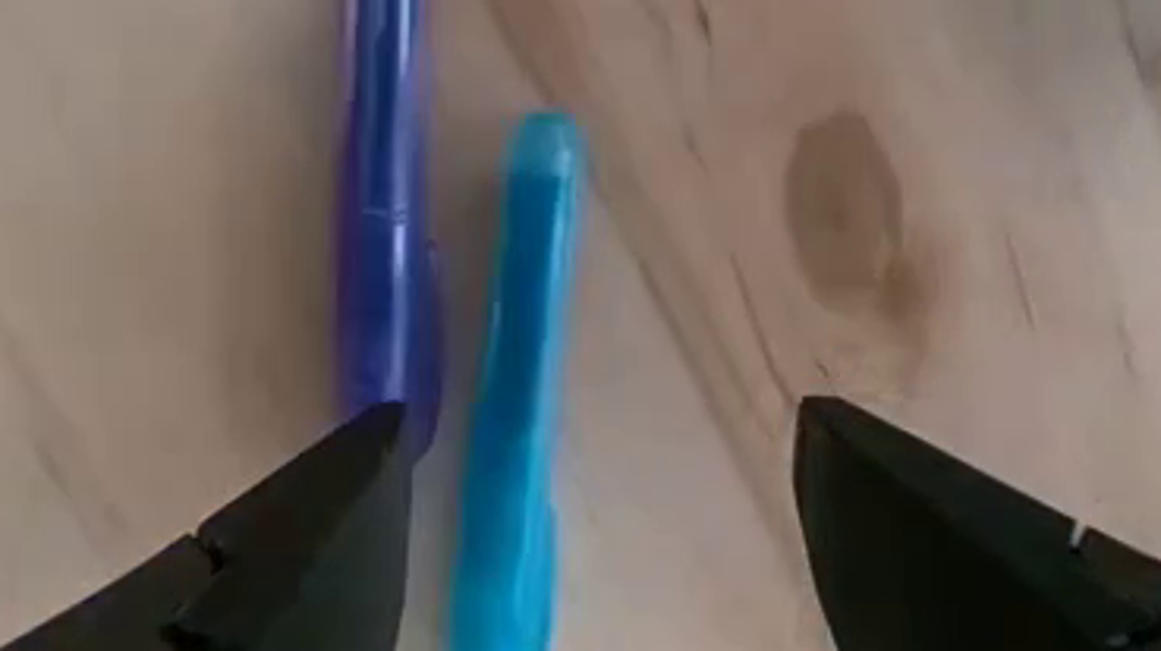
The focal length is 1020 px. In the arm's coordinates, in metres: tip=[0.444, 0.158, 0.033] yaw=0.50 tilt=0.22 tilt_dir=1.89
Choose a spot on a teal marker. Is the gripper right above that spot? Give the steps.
Teal marker: pixel (508, 422)
Spot straight below the gripper: (582, 356)
Error right in the picture ≈ -0.010 m
Error up in the picture ≈ -0.008 m
Picture right, in the arm's axes = (cos(yaw), sin(yaw)) = (cos(0.50), sin(0.50)) = (0.878, 0.479)
Picture up, in the arm's axes = (-sin(yaw), cos(yaw)) = (-0.479, 0.878)
Move = error right * picture right + error up * picture up = -0.010 * (0.878, 0.479) + (-0.008) * (-0.479, 0.878) = (-0.005, -0.012) m
New position = tip + move = (0.444, 0.158) + (-0.005, -0.012) = (0.439, 0.146) m
Distance to move = sqrt((-0.005)^2 + (-0.012)^2) = 0.013 m
Lined up (within 0.02 m)? 0.013 < 0.02, so yes
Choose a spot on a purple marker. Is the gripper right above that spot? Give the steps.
Purple marker: pixel (385, 171)
Spot straight below the gripper: (582, 356)
Error right in the picture ≈ -0.026 m
Error up in the picture ≈ 0.027 m
Picture right, in the arm's axes = (cos(yaw), sin(yaw)) = (cos(0.50), sin(0.50)) = (0.878, 0.479)
Picture up, in the arm's axes = (-sin(yaw), cos(yaw)) = (-0.479, 0.878)
Move = error right * picture right + error up * picture up = -0.026 * (0.878, 0.479) + 0.027 * (-0.479, 0.878) = (-0.036, 0.011) m
New position = tip + move = (0.444, 0.158) + (-0.036, 0.011) = (0.408, 0.169) m
Distance to move = sqrt((-0.036)^2 + 0.011^2) = 0.038 m
Lined up (within 0.02 m)? 0.038 >= 0.02, so no
